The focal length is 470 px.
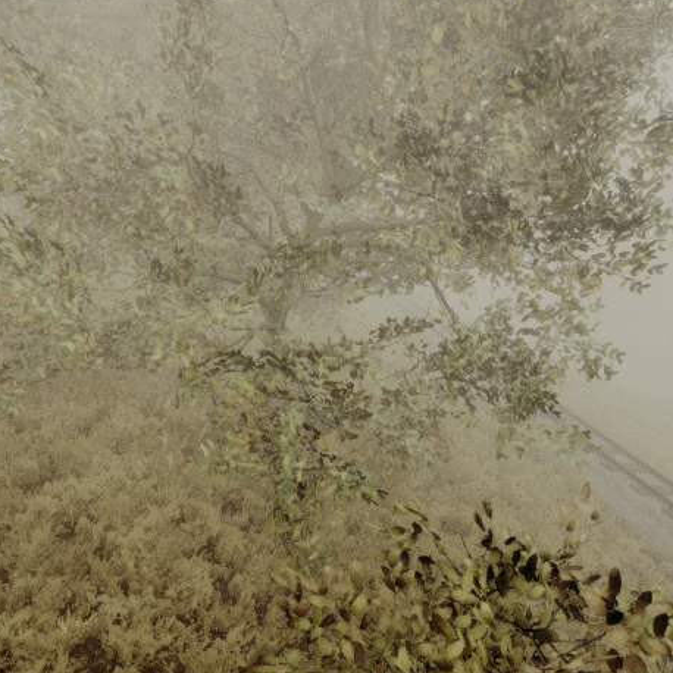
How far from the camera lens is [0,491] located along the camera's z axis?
6400mm

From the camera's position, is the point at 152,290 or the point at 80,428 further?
the point at 80,428

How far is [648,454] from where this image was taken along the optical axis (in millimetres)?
15641

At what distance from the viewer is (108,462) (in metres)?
7.39

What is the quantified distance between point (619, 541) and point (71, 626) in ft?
34.2

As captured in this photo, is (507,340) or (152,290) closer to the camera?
(152,290)

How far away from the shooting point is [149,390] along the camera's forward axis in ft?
31.9

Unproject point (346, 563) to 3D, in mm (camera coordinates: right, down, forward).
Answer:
(168, 3496, 7054)

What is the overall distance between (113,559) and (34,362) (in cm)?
297

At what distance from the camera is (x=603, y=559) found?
30.6ft

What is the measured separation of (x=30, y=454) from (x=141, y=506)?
1865 mm

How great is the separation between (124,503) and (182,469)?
1108 mm

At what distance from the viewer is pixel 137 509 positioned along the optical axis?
6701 millimetres

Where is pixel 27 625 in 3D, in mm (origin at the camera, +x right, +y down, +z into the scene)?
(-3031, 2866, 4744)

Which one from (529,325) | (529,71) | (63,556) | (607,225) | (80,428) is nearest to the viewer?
(529,71)

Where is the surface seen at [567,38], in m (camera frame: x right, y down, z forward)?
(1.99, -2.52, 3.99)

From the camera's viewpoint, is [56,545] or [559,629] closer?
[56,545]

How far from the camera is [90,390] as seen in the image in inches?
347

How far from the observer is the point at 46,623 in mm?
4874

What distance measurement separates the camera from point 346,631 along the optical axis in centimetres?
311

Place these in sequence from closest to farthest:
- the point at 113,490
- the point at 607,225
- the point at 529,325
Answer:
1. the point at 607,225
2. the point at 113,490
3. the point at 529,325

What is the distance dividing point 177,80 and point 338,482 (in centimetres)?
870

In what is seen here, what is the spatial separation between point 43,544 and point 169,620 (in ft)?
6.16
